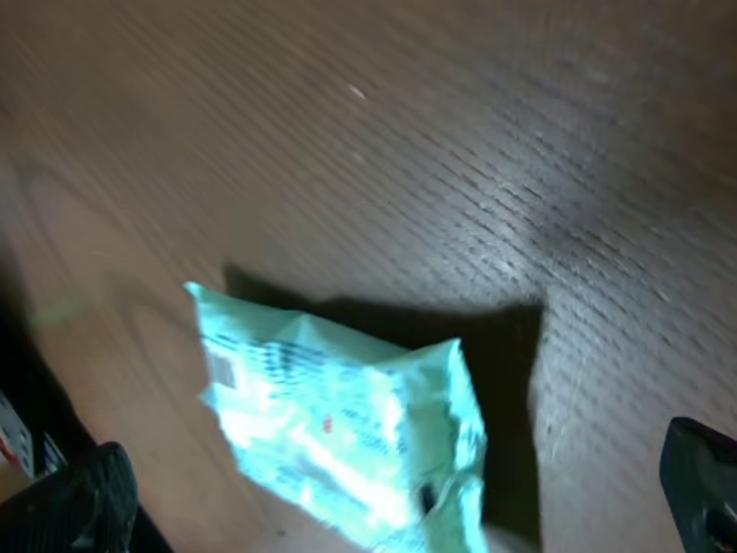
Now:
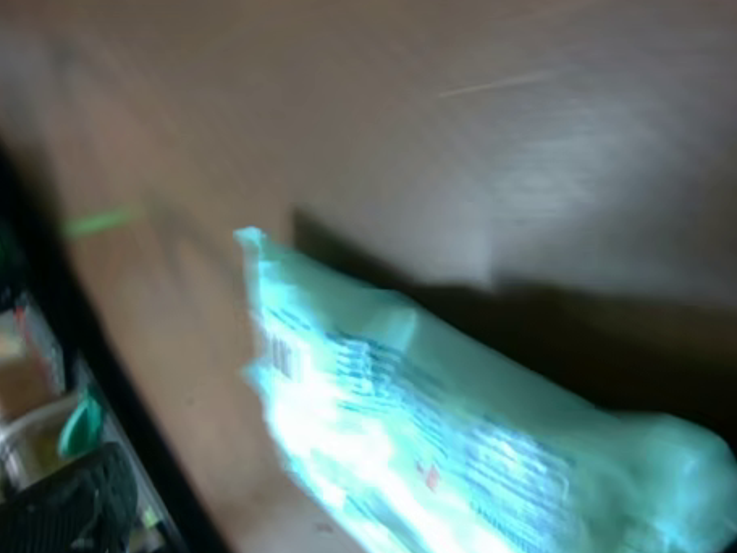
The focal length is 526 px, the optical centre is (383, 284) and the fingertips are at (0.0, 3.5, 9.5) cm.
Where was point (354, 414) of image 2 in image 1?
[277, 400]
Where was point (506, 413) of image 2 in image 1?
[359, 357]
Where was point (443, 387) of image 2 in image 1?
[325, 355]
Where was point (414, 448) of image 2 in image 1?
[316, 409]
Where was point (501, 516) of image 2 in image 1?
[367, 428]
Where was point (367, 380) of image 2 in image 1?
[280, 369]
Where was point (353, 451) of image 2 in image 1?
[280, 429]
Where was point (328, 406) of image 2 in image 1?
[260, 400]
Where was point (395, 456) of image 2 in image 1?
[308, 422]
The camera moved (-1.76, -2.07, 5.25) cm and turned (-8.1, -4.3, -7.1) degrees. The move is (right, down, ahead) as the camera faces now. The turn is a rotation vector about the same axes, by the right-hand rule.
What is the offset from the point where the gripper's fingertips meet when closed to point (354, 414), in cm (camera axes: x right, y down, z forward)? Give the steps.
In image 1: (277, 400)
Lens distortion: small
With the camera's turn undone = (277, 400) rotated by (8.1, 4.3, 7.1) degrees = (311, 312)
Parallax in y = 312 − 414 = -102 px
Pixels from centre = 312 − 284 = 28 px
Depth = (focal length × move down − pixels from centre × move ahead) / parallax = (526 × (-2.07) − 28 × 5.25) / (-102) = (-1088.82 − 147) / (-102) = -1235.82 / (-102) = 12.1 cm
Right of the camera = (x − centre x) × depth / focal length = (354 − 383) × 12.1 / 526 = -0.7 cm
Down from the camera = (y − centre y) × depth / focal length = (414 − 284) × 12.1 / 526 = 3.0 cm
From the fingertips = (right, down, depth) − fingertips = (-0.7, 3.0, 12.1) − (0.0, 3.5, 9.5) = (-0.7, -0.5, 2.6) cm
Between the fingers? no
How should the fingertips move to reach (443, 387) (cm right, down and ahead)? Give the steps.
In image 1: (325, 355)
Lens distortion: small
With the camera's turn undone = (325, 355) rotated by (8.1, 4.3, 7.1) degrees = (361, 275)
Parallax in y = 275 − 387 = -112 px
Pixels from centre = 275 − 284 = -9 px
Depth = (focal length × move down − pixels from centre × move ahead) / parallax = (526 × (-2.07) − (-9) × 5.25) / (-112) = (-1088.82 − (-47.25)) / (-112) = -1041.57 / (-112) = 9.3 cm
Right of the camera = (x − centre x) × depth / focal length = (443 − 383) × 9.3 / 526 = 1.1 cm
Down from the camera = (y − centre y) × depth / focal length = (387 − 284) × 9.3 / 526 = 1.8 cm
From the fingertips = (right, down, depth) − fingertips = (1.1, 1.8, 9.3) − (0.0, 3.5, 9.5) = (1.1, -1.7, -0.2) cm
Between the fingers? maybe
